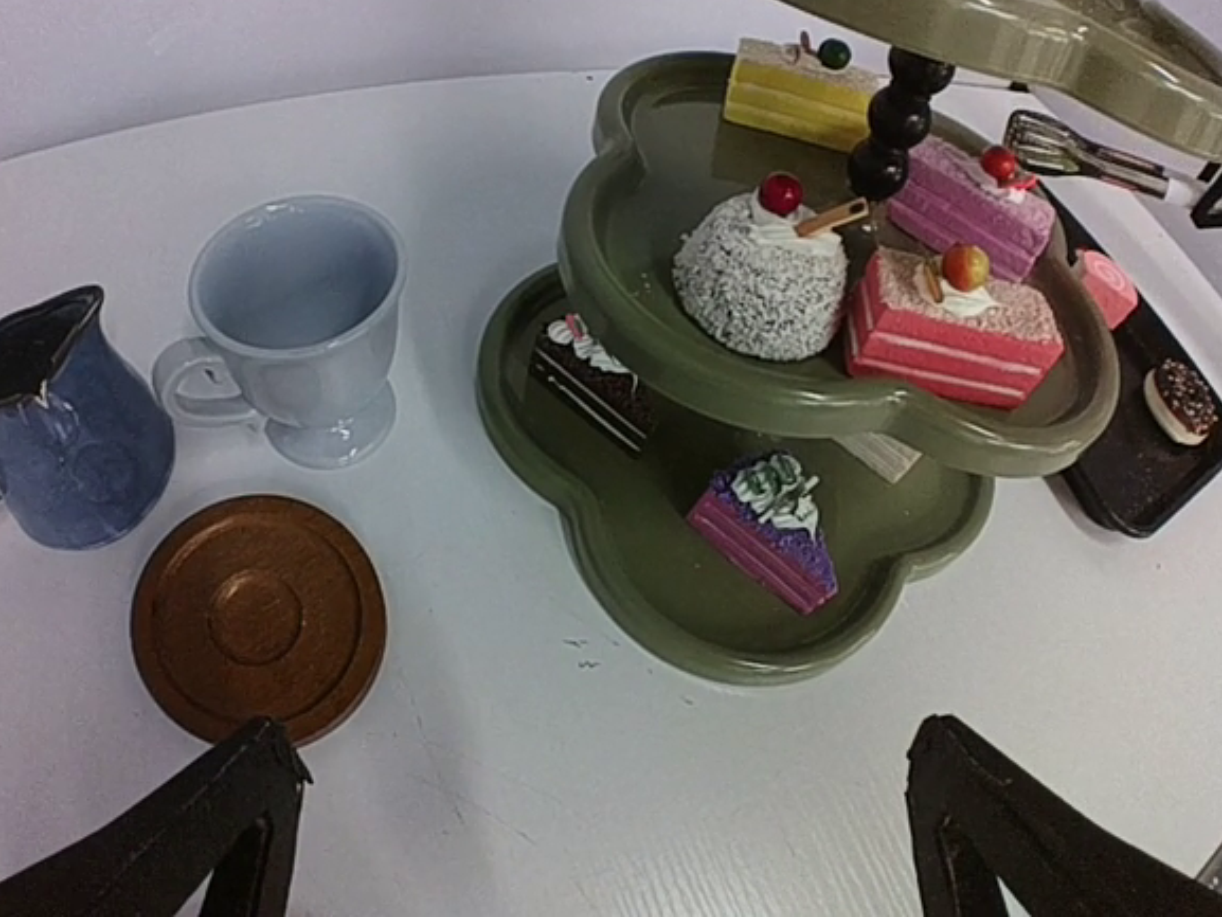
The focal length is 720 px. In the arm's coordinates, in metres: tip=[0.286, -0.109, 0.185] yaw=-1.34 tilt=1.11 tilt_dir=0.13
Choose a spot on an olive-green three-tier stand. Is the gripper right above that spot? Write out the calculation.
Olive-green three-tier stand: pixel (687, 610)
Going straight down, the gripper lands at: (513, 828)
Error right in the image ≈ 0.068 m
Error up in the image ≈ 0.094 m
Image right, in the arm's axes = (cos(yaw), sin(yaw)) = (cos(-1.34), sin(-1.34)) = (0.229, -0.973)
Image up, in the arm's axes = (-sin(yaw), cos(yaw)) = (0.973, 0.229)
Move = error right * image right + error up * image up = 0.068 * (0.229, -0.973) + 0.094 * (0.973, 0.229) = (0.107, -0.045) m
Goal = tip + move = (0.286, -0.109) + (0.107, -0.045) = (0.393, -0.154) m
Length of the move = sqrt(0.107^2 + (-0.045)^2) = 0.116 m
Lined up (within 0.02 m)? 0.116 >= 0.02, so no
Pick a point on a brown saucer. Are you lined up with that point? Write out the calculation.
Brown saucer: pixel (259, 600)
Going straight down, the gripper lands at: (513, 828)
Error right in the image ≈ -0.111 m
Error up in the image ≈ 0.079 m
Image right, in the arm's axes = (cos(yaw), sin(yaw)) = (cos(-1.34), sin(-1.34)) = (0.229, -0.973)
Image up, in the arm's axes = (-sin(yaw), cos(yaw)) = (0.973, 0.229)
Move = error right * image right + error up * image up = -0.111 * (0.229, -0.973) + 0.079 * (0.973, 0.229) = (0.051, 0.126) m
Goal = tip + move = (0.286, -0.109) + (0.051, 0.126) = (0.337, 0.017) m
Length of the move = sqrt(0.051^2 + 0.126^2) = 0.136 m
Lined up (within 0.02 m)? 0.136 >= 0.02, so no
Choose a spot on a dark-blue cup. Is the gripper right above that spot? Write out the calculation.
Dark-blue cup: pixel (70, 435)
Going straight down, the gripper lands at: (513, 828)
Error right in the image ≈ -0.195 m
Error up in the image ≈ 0.115 m
Image right, in the arm's axes = (cos(yaw), sin(yaw)) = (cos(-1.34), sin(-1.34)) = (0.229, -0.973)
Image up, in the arm's axes = (-sin(yaw), cos(yaw)) = (0.973, 0.229)
Move = error right * image right + error up * image up = -0.195 * (0.229, -0.973) + 0.115 * (0.973, 0.229) = (0.067, 0.216) m
Goal = tip + move = (0.286, -0.109) + (0.067, 0.216) = (0.353, 0.107) m
Length of the move = sqrt(0.067^2 + 0.216^2) = 0.226 m
Lined up (within 0.02 m)? 0.226 >= 0.02, so no
